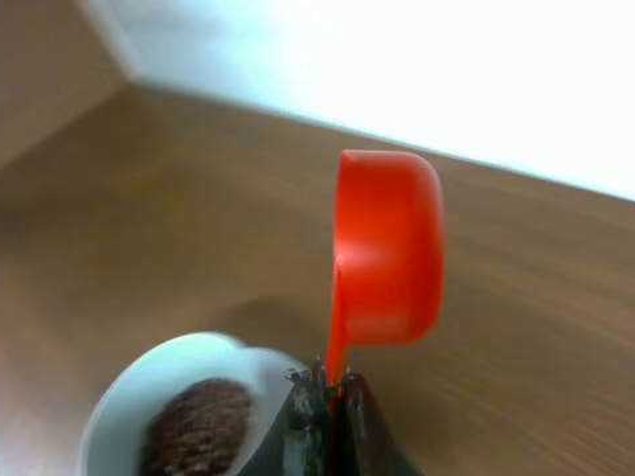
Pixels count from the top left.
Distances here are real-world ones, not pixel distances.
How far is the point at 404,82 located from the point at 630,102? Answer: Approx. 22.7 cm.
How far is the point at 228,366 located from the point at 32,95? Answer: Approx. 78.1 cm.
How far is the point at 474,258 located from the point at 158,106? Answer: Approx. 66.6 cm.
What's the depth to the point at 228,366? Answer: Approx. 31.9 cm.
how about the point at 593,183, is it farther than 30 cm from the camera Answer: Yes.
